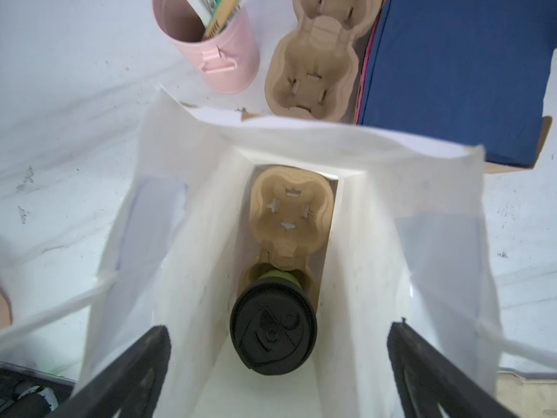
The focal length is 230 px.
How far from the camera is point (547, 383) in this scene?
12.56 inches

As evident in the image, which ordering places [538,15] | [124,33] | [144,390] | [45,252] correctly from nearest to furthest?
[144,390] < [538,15] < [124,33] < [45,252]

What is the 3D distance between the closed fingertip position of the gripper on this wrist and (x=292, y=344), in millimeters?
147

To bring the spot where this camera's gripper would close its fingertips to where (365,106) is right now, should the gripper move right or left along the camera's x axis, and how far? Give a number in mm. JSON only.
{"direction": "right", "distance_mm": 109}

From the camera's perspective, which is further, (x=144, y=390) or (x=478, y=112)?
(x=478, y=112)

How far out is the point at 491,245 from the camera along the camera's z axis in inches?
12.82

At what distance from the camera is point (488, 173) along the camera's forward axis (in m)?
0.31

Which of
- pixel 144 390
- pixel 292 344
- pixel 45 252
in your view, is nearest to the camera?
pixel 144 390

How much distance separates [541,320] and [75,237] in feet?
2.27

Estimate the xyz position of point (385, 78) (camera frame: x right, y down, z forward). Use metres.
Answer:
(0.132, -0.152, 0.287)

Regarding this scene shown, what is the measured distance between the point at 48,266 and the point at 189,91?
0.35 m

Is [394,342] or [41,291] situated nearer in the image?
[394,342]

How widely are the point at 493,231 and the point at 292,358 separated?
12.44 inches

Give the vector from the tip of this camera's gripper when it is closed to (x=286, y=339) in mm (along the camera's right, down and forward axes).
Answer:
(9, 67, 130)

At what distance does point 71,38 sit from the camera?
1.184ft

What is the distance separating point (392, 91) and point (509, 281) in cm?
29.0

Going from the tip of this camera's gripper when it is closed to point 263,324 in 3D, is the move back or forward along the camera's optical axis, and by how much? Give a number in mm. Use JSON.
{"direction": "forward", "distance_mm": 132}

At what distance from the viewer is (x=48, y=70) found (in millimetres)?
367

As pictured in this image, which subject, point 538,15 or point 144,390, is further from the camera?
point 538,15

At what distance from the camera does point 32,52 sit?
36.8cm

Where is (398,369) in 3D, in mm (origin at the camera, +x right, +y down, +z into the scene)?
(45, 57, 90)

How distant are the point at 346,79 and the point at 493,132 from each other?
0.18 meters

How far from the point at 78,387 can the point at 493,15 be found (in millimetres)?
469

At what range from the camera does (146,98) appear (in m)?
0.35

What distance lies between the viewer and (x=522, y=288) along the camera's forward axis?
32.5 cm

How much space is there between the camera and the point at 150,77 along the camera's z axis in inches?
13.90

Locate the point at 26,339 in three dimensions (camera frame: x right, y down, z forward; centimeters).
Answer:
(-42.3, 20.4, 39.6)
